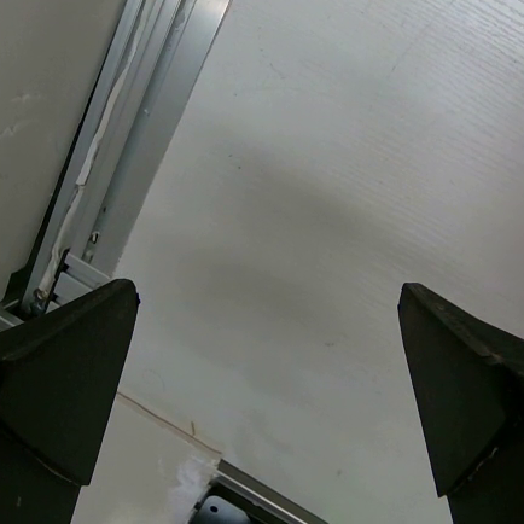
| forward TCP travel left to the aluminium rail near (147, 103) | 7.5 inches |
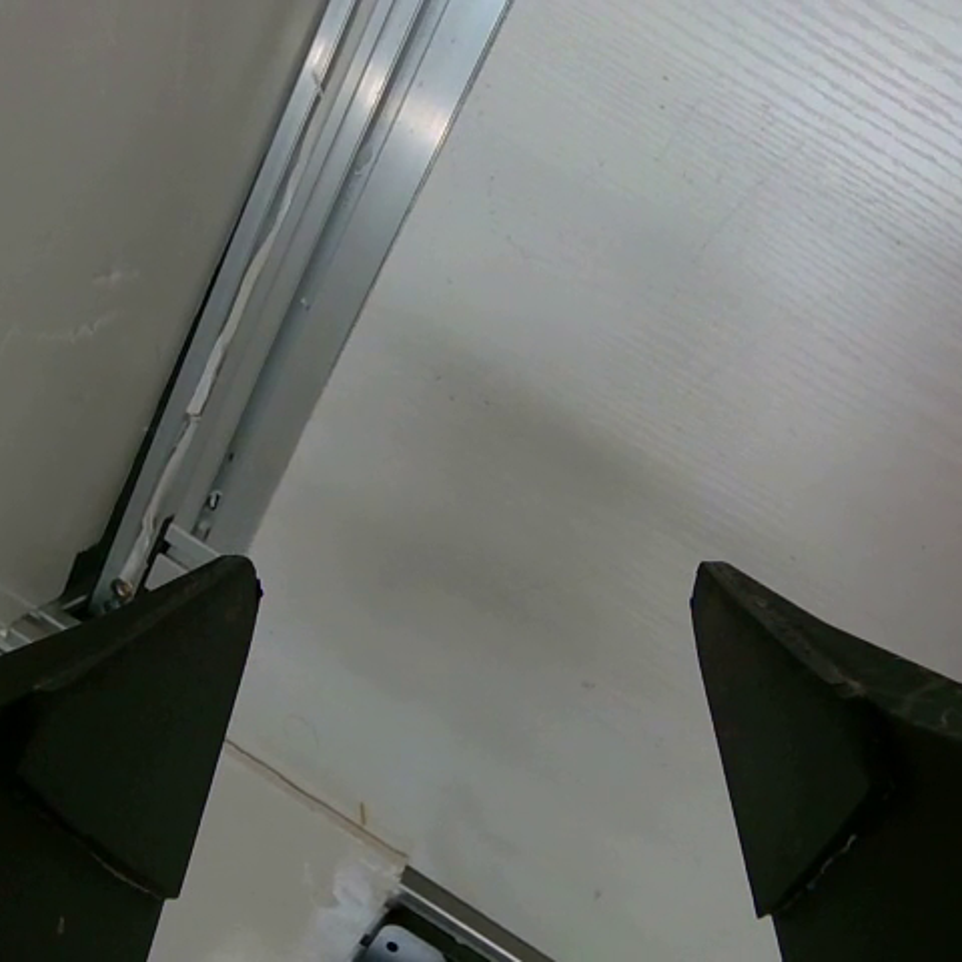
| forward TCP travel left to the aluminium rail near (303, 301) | 7.5 inches |
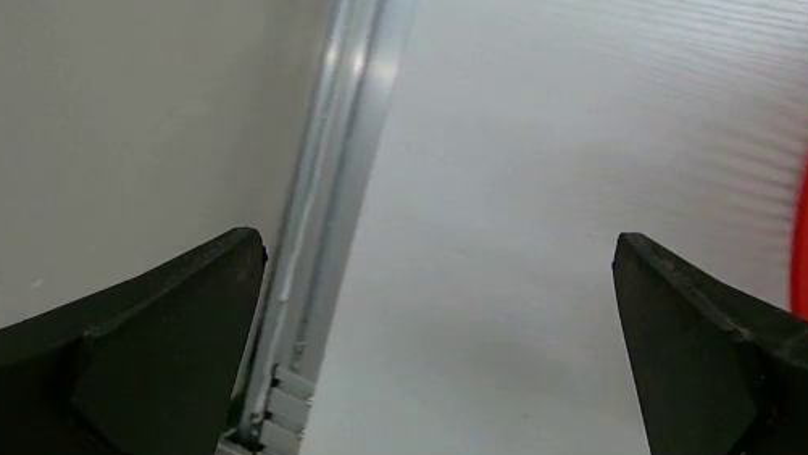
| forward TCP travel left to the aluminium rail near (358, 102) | 10.2 inches |
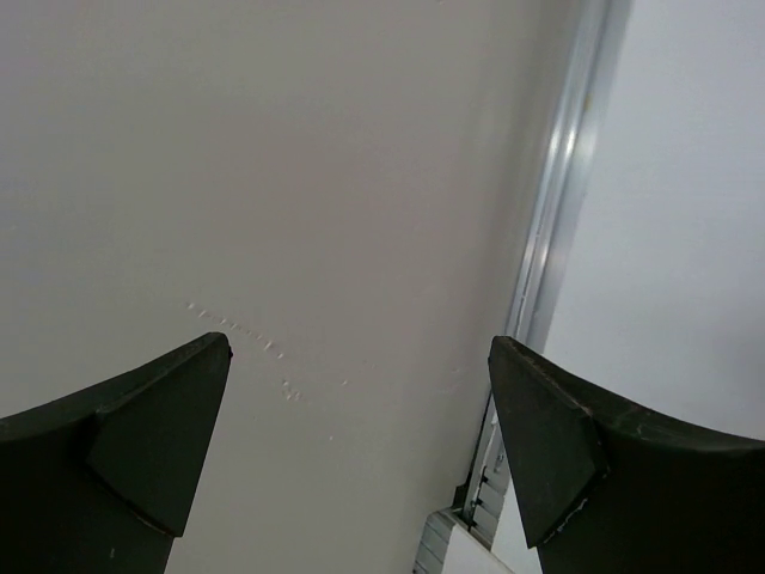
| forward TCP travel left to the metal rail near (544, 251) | 10.7 inches |
